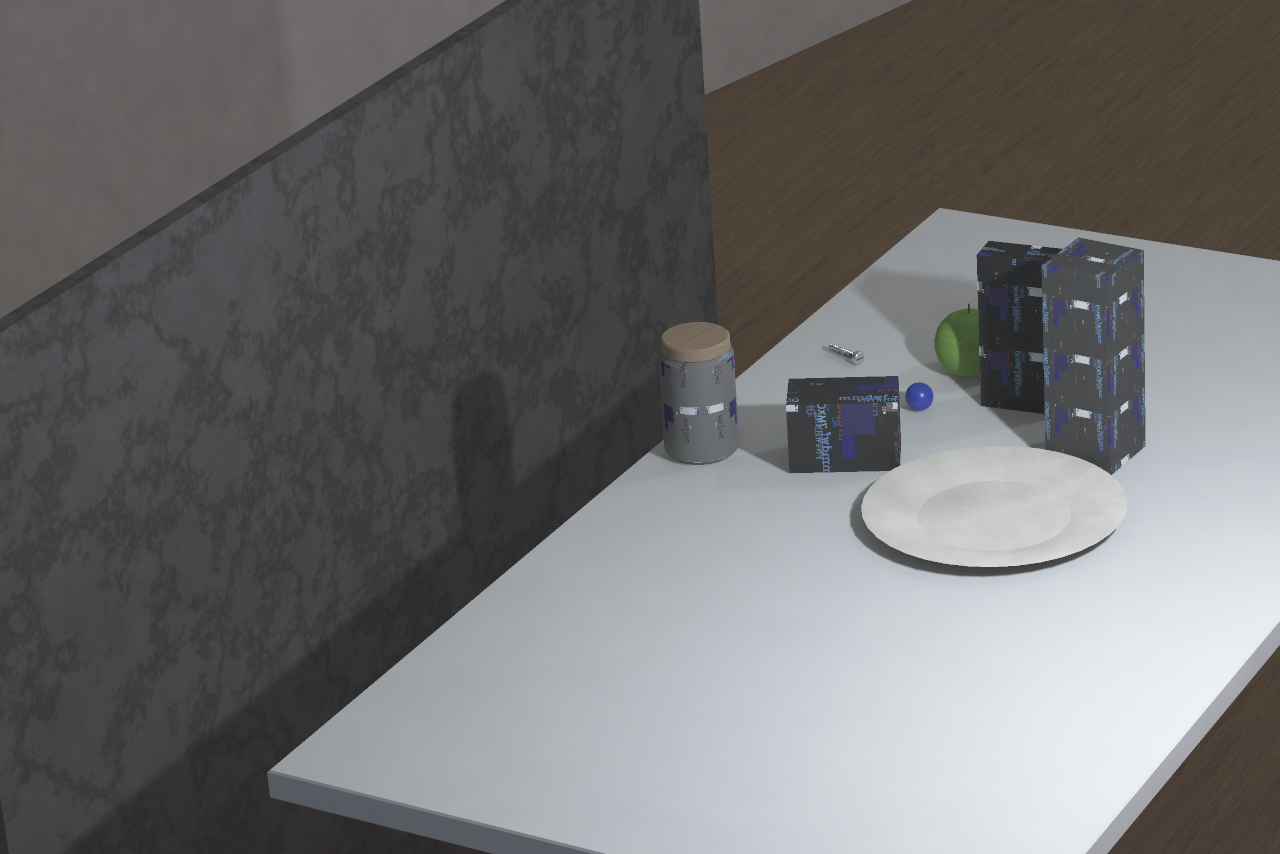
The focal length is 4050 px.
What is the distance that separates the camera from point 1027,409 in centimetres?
425.8

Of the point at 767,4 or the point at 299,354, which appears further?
the point at 767,4

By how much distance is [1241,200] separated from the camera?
706.9cm

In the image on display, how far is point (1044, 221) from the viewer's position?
277.15 inches

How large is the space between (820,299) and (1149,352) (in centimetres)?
244.5

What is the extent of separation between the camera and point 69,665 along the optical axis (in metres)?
3.934

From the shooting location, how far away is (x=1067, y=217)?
704.9 centimetres

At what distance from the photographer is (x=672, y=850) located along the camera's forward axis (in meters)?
3.522

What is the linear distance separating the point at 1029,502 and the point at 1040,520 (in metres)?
0.041

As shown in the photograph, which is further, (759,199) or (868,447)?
(759,199)

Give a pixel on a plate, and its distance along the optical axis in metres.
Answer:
(994, 506), 4.061 metres

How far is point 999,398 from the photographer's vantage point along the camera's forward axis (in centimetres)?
426.6

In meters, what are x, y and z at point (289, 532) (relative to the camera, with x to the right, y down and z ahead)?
(-0.367, 0.110, 4.239)

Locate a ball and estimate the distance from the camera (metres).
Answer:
[919,396], 4.260 metres

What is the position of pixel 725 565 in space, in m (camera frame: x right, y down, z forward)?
(0.084, 0.136, 3.992)

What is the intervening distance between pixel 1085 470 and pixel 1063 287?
0.627ft

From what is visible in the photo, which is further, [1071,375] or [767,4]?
[767,4]

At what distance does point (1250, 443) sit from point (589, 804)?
93.1 cm

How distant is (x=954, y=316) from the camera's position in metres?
4.324
